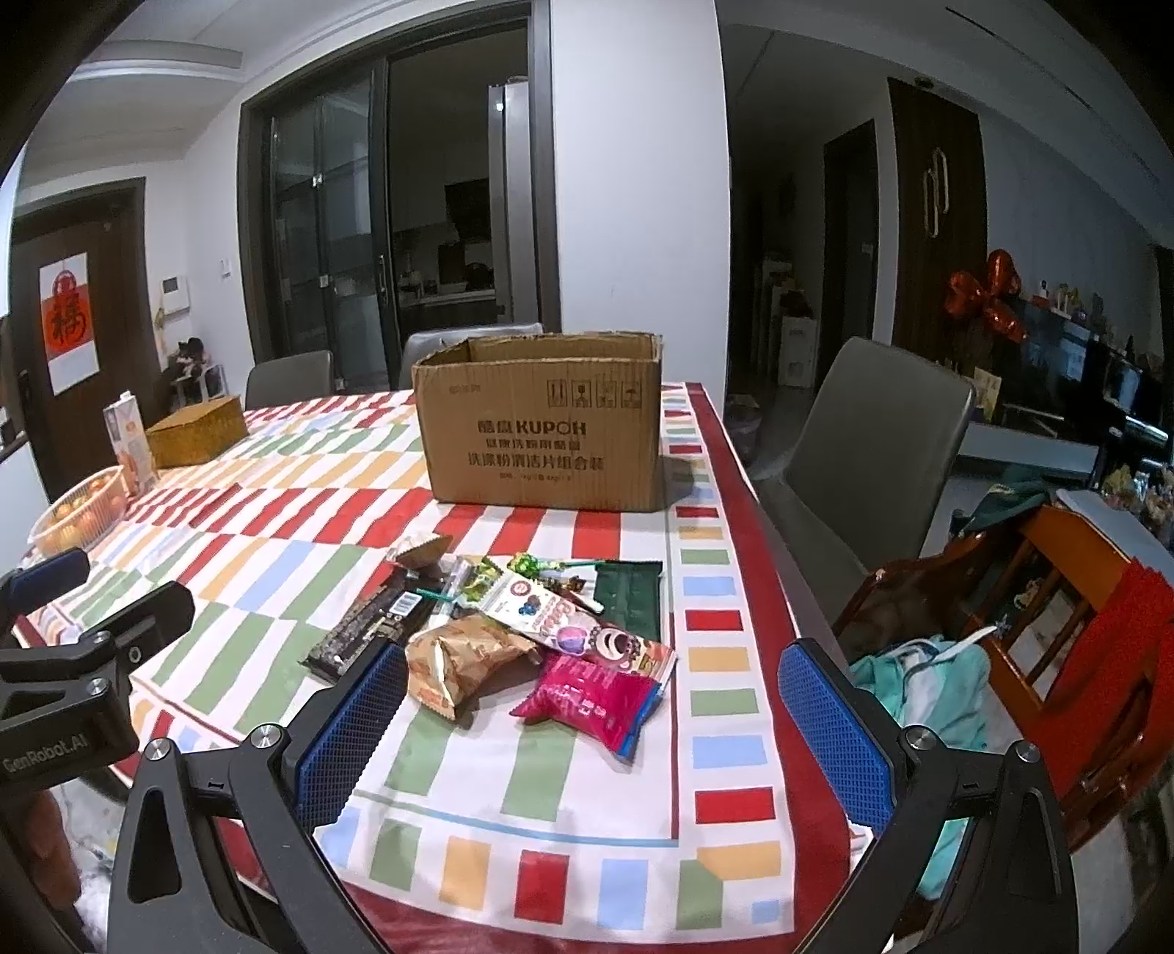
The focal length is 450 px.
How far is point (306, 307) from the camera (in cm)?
166.0
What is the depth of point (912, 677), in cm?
39.3
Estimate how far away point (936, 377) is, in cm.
54.6
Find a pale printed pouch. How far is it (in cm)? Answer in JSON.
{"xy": [579, 621], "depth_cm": 27.8}
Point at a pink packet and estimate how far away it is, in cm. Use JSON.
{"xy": [594, 700], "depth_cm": 22.3}
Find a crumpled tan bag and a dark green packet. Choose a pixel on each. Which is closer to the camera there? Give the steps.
Crumpled tan bag: pixel (461, 660), depth ≈ 24.2 cm
Dark green packet: pixel (628, 591), depth ≈ 32.6 cm
Compare the depths: 24.2 < 32.6
Closer: crumpled tan bag
